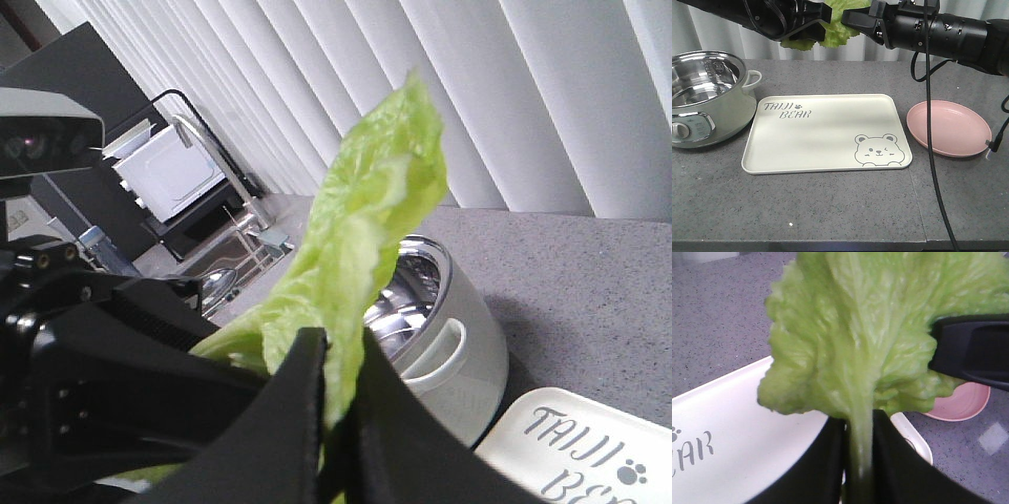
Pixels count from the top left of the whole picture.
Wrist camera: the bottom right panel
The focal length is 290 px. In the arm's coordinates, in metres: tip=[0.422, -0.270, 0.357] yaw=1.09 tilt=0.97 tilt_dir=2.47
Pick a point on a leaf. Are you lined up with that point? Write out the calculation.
Leaf: pixel (873, 316)
Spot straight below the gripper: (854, 429)
Offset right in the picture ≈ -0.005 m, ignoring height (the point only appears right of the landing spot because of the viewpoint)
Offset up in the picture ≈ 0.030 m
Picture right, in the arm's axes = (cos(yaw), sin(yaw)) = (cos(1.09), sin(1.09)) = (0.462, 0.887)
Picture up, in the arm's axes = (-sin(yaw), cos(yaw)) = (-0.887, 0.462)
Move = offset right × picture right + offset up × picture up = -0.005 × (0.462, 0.887) + 0.030 × (-0.887, 0.462) = (-0.029, 0.009) m
Target = tip + move = (0.422, -0.270) + (-0.029, 0.009) = (0.393, -0.261) m
Distance to move = √((-0.029)² + 0.009²) = 0.030 m
Lined up (within 0.02 m)? 0.030 ≥ 0.02, so no
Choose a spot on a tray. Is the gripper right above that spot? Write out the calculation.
Tray: pixel (738, 465)
Spot straight below the gripper: (854, 429)
Offset right in the picture ≈ -0.059 m
Offset up in the picture ≈ 0.038 m, ignoring height (the point only appears below the landing spot because of the viewpoint)
Picture right, in the arm's axes = (cos(yaw), sin(yaw)) = (cos(1.09), sin(1.09)) = (0.462, 0.887)
Picture up, in the arm's axes = (-sin(yaw), cos(yaw)) = (-0.887, 0.462)
Move = offset right × picture right + offset up × picture up = -0.059 × (0.462, 0.887) + 0.038 × (-0.887, 0.462) = (-0.061, -0.035) m
Target = tip + move = (0.422, -0.270) + (-0.061, -0.035) = (0.361, -0.305) m
Distance to move = √((-0.061)² + (-0.035)²) = 0.070 m
Lined up (within 0.02 m)? 0.070 ≥ 0.02, so no
